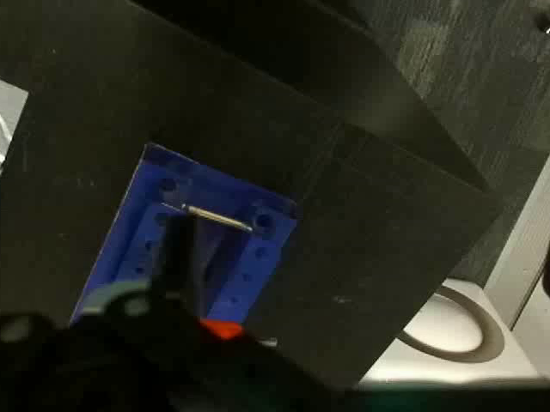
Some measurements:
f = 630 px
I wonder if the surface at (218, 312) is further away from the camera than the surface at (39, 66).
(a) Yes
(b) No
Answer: (a)
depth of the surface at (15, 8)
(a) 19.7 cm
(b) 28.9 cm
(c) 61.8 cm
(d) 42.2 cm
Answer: (d)
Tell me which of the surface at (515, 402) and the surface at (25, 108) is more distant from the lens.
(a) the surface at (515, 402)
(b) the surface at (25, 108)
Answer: (b)
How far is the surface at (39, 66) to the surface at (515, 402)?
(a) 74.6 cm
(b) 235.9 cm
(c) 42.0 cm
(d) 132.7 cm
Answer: (c)
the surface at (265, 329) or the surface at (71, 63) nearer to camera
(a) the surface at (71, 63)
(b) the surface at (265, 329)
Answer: (a)
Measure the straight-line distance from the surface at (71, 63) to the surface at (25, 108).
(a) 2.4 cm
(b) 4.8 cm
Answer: (b)
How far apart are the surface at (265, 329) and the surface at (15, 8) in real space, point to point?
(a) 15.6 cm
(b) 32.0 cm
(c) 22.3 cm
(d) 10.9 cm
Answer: (b)
